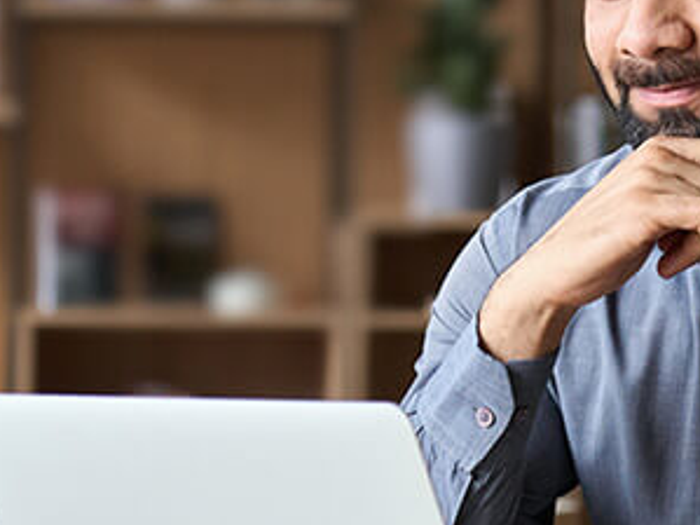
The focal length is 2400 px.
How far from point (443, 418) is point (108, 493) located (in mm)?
481

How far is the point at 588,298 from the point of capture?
1552 millimetres

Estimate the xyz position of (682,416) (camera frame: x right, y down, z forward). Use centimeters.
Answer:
(23, 11, 168)

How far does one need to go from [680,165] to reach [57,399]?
542 millimetres

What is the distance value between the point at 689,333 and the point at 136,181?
339cm

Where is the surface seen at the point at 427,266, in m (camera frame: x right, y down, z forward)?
(0.15, 0.01, 4.76)

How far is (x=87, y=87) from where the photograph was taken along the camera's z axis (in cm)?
499

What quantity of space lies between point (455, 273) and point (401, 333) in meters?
2.76

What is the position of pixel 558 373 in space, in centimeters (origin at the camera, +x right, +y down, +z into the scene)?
(15, 8, 175)

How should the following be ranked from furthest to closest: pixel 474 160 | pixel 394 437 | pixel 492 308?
1. pixel 474 160
2. pixel 492 308
3. pixel 394 437

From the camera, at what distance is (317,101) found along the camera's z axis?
5.01m

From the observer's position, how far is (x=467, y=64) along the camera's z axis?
467 centimetres

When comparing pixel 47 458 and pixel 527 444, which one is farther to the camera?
pixel 527 444

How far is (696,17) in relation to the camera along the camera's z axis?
162 cm

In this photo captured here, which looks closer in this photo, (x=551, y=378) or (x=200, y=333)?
(x=551, y=378)

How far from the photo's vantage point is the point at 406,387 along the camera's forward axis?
1.87m

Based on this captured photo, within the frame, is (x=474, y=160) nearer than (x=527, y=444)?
No

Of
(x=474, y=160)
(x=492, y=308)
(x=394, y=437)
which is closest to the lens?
(x=394, y=437)

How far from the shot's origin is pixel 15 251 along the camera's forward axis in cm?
497

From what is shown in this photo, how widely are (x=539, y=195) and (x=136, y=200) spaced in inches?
127

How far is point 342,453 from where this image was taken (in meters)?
1.10

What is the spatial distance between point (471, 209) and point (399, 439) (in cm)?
359

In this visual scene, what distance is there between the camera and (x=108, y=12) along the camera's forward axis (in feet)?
15.6
